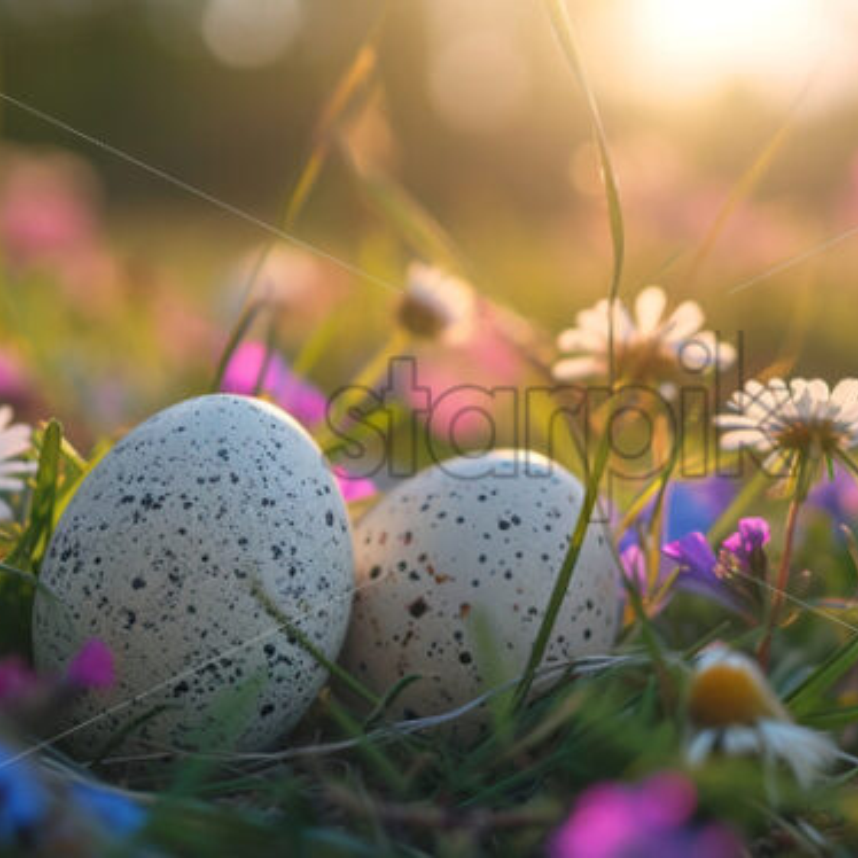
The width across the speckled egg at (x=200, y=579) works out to 1.4 inches.
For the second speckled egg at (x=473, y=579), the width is 1.5 inches.
